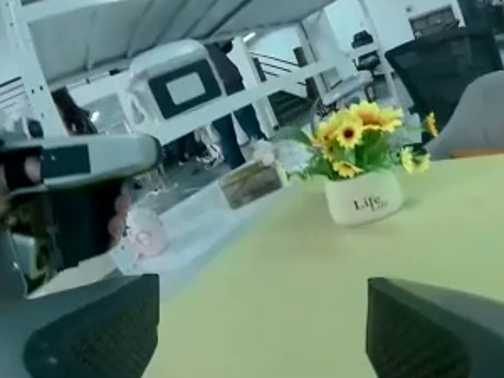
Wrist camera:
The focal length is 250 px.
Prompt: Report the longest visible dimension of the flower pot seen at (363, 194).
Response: Roughly 119 mm.

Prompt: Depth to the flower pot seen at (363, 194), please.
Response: Maybe 360 mm.

